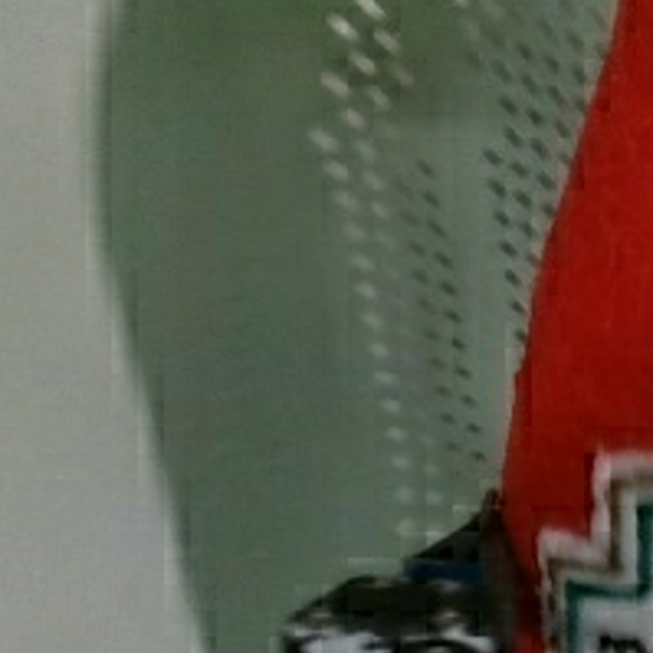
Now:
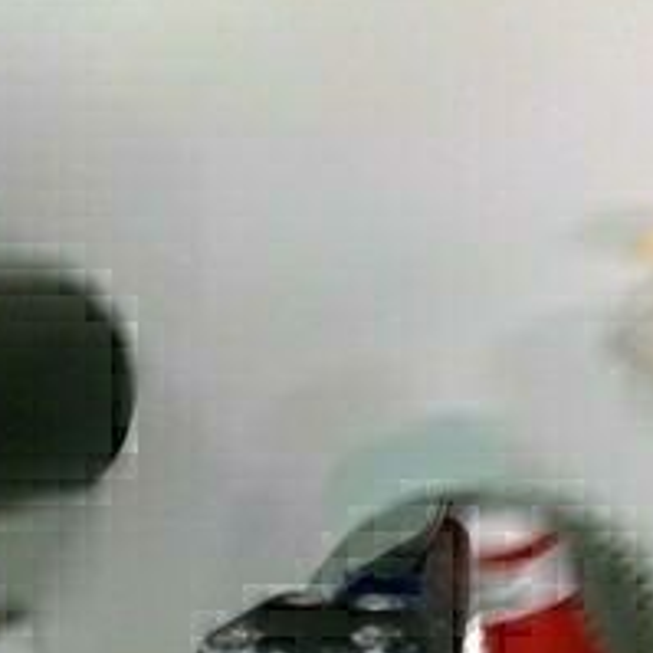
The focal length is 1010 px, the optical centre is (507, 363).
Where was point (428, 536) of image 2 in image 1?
on the gripper
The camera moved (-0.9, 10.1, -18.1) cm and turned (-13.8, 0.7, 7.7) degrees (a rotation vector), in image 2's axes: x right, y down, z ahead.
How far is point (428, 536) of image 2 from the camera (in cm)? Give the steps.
Match in image 1: it moves with the camera, so can't triangulate
Estimated depth: about 14.2 cm
